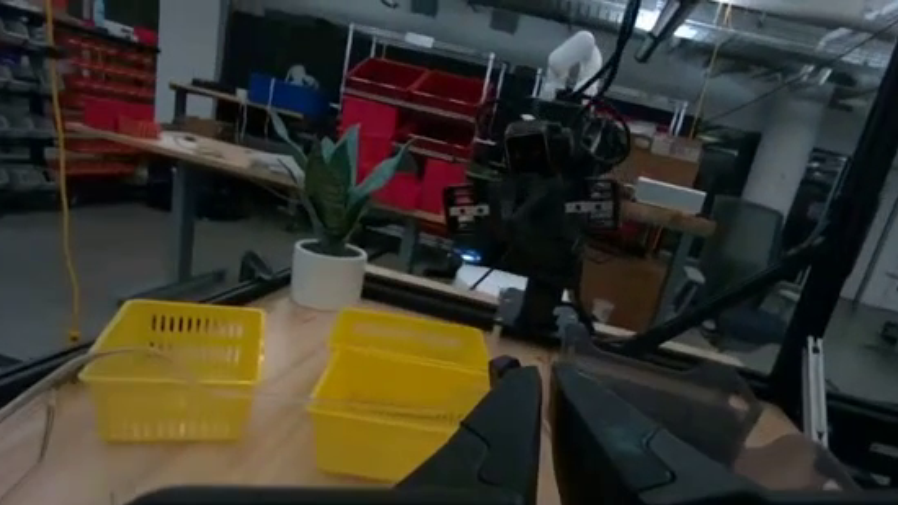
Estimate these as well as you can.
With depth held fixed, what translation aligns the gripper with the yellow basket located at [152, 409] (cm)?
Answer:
Left: 25.5 cm, down: 14.1 cm.
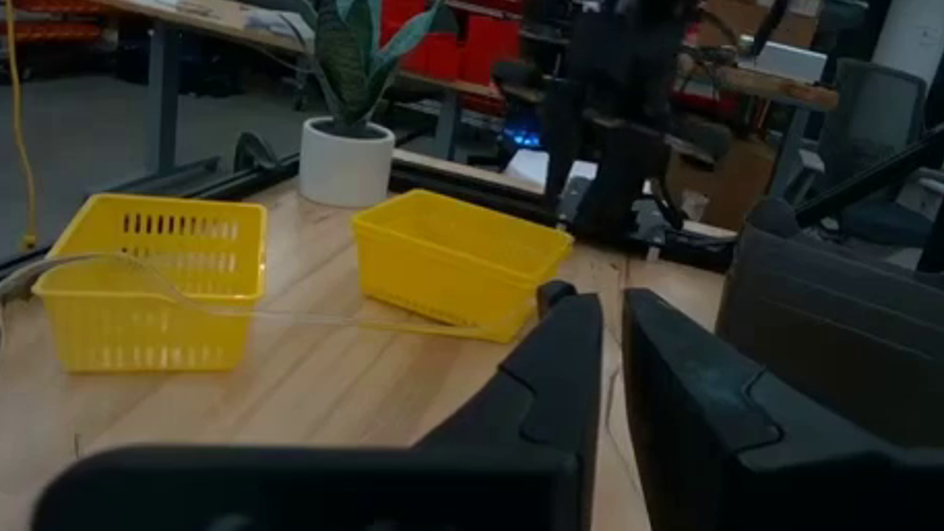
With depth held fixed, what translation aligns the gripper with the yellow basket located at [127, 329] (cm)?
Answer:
Left: 25.0 cm, down: 13.2 cm.
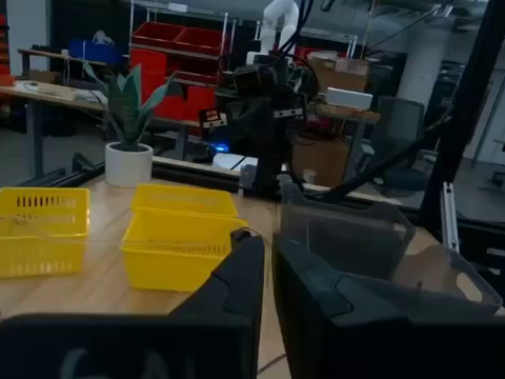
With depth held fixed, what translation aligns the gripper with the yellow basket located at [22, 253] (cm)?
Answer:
Left: 24.8 cm, down: 13.1 cm.
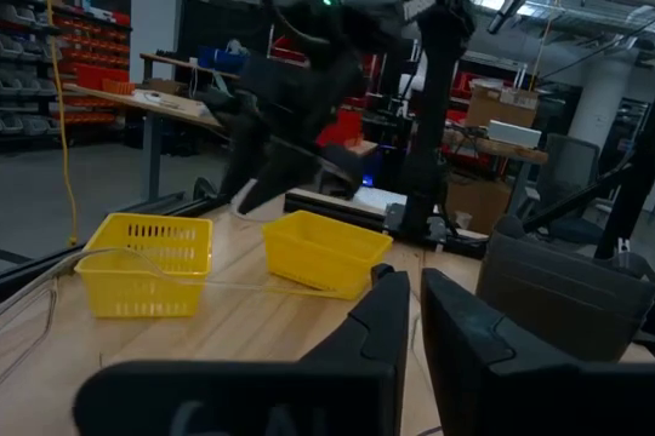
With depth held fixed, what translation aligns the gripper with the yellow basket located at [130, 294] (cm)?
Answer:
Left: 25.1 cm, down: 13.4 cm.
